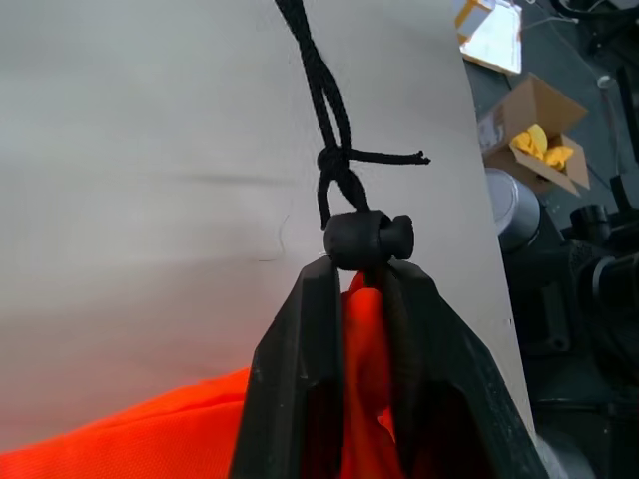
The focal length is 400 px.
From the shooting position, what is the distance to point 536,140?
1244 millimetres

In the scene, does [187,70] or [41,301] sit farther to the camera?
[187,70]

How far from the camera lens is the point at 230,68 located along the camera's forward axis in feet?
0.51

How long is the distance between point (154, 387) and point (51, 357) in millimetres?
26

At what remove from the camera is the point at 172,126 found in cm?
13.6

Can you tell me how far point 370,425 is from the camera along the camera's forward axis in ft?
0.24

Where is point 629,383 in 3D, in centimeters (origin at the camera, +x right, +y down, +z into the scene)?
(20.7, 9.6, 25.9)

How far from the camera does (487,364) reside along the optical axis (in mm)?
66

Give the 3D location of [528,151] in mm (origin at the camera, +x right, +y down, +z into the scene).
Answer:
(668, -289, 1245)

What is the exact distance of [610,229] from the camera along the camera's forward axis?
44.4 centimetres

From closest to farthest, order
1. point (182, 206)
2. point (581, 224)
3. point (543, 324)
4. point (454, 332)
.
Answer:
point (454, 332), point (182, 206), point (543, 324), point (581, 224)

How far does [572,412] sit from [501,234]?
0.481 feet

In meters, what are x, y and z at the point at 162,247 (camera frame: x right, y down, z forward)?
(-0.048, 0.002, 0.119)

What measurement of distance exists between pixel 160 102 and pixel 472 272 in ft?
0.47

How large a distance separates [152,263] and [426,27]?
210 millimetres

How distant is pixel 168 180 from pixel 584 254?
12.12 inches

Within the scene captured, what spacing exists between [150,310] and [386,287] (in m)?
0.07

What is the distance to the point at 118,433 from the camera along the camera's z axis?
8.9cm

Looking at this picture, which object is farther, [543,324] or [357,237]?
[543,324]

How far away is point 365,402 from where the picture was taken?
7.5cm

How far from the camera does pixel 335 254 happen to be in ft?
0.30

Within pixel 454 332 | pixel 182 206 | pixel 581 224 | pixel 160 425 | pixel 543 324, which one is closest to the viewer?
pixel 454 332

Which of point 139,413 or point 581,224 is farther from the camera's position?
point 581,224
